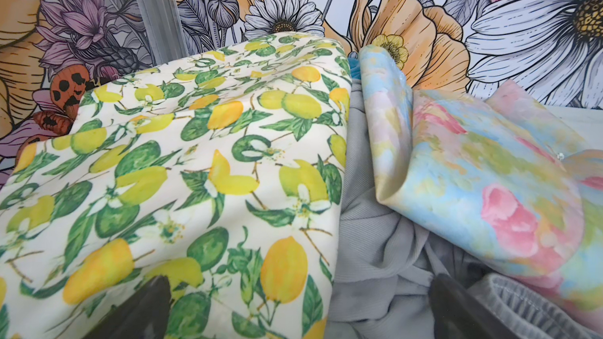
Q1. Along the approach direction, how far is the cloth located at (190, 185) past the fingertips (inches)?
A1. 1.5 in

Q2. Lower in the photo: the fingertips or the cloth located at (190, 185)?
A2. the fingertips

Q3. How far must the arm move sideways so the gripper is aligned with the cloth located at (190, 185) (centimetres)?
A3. 4.8 cm left

